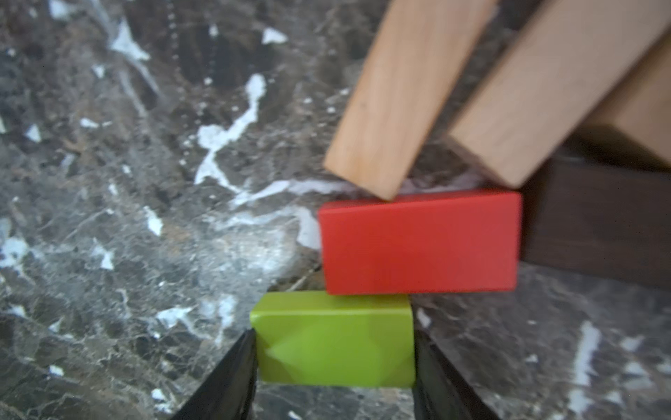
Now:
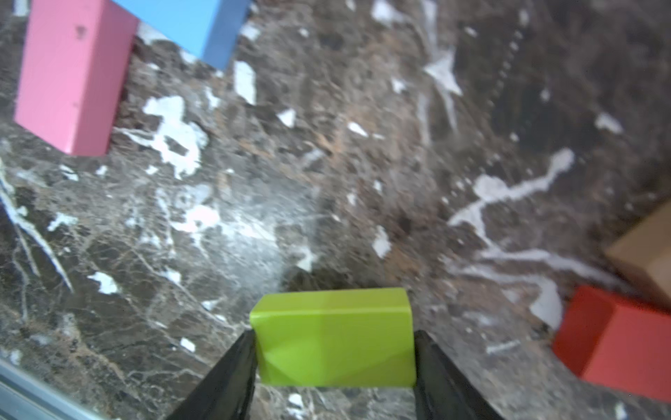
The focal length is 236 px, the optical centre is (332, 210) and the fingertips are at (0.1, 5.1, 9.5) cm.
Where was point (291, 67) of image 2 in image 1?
[17, 87]
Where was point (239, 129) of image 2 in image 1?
[5, 158]
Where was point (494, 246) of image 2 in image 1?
[241, 191]
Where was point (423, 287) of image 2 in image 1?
[204, 251]
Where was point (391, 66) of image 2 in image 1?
[87, 55]
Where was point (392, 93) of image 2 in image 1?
[99, 80]
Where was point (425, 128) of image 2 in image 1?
[136, 101]
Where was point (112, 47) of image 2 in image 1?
out of view
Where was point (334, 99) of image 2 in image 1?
[60, 103]
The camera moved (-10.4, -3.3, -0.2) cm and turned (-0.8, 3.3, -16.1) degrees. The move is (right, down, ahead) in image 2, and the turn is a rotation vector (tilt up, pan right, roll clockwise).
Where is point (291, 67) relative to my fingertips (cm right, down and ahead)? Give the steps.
Same point in image 1: (17, 87)
Lens distortion: small
Without the rotation = (17, 87) rotated by (0.8, -3.3, 16.1) degrees = (26, -20)
Shift in x = 26 − 291 = -265 px
Pixels from centre = 26 − 332 = -306 px
Depth = (focal length × move right − pixels from centre × move ahead) / shift = (236 × (-10.4) − (-306) × (-0.2)) / (-265) = (-2454.4 − 61.2) / (-265) = -2515.6 / (-265) = 9.5 cm
Right of the camera ≈ -1.7 cm
Down from the camera ≈ -5.3 cm
Offset = (right, down, depth) − fingertips = (-1.7, -5.3, 9.5) − (0.1, 5.1, 9.5) = (-1.8, -10.4, 0.0) cm
Would closing now pinch that exact spot? no
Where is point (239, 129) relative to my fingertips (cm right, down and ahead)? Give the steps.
Same point in image 1: (5, 158)
Lens distortion: small
Without the rotation = (5, 158) rotated by (0.8, -3.3, 16.1) degrees = (-9, 51)
Shift in x = -9 − 239 = -248 px
Pixels from centre = -9 − 332 = -341 px
Depth = (focal length × move right − pixels from centre × move ahead) / shift = (236 × (-10.4) − (-341) × (-0.2)) / (-248) = (-2454.4 − 68.2) / (-248) = -2522.6 / (-248) = 10.2 cm
Right of the camera ≈ -4.0 cm
Down from the camera ≈ -3.3 cm
Offset = (right, down, depth) − fingertips = (-4.0, -3.3, 10.2) − (0.1, 5.1, 9.5) = (-4.1, -8.4, 0.7) cm
Would closing now pinch that exact spot? no
